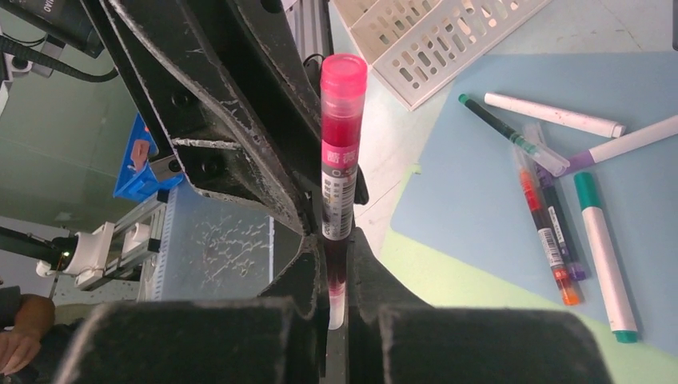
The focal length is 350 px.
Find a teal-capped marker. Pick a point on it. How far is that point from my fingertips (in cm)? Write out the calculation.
Where the fingertips would meet: pixel (338, 231), depth: about 14.9 cm
Teal-capped marker: pixel (617, 307), depth: about 22.4 cm
Ahead = object depth - fingertip depth = 22.4 - 14.9 = 7.5 cm
Right of the fingertips: about 18.3 cm
Down from the fingertips: about 5.9 cm
Distance = sqrt(ahead^2 + right^2 + down^2) = sqrt(7.5^2 + 18.3^2 + 5.9^2) = 20.6 cm
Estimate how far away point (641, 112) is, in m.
0.265
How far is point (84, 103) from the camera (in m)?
1.314
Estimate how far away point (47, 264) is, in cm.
85.1
